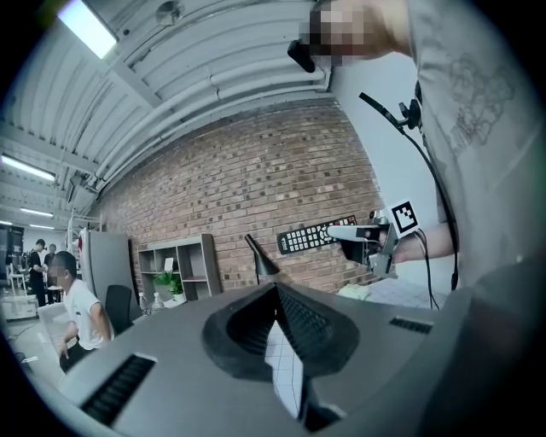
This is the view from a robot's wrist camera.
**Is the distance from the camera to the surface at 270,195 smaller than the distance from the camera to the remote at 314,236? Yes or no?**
no

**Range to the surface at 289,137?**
~1004 millimeters

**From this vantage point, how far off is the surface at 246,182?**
~993 millimeters

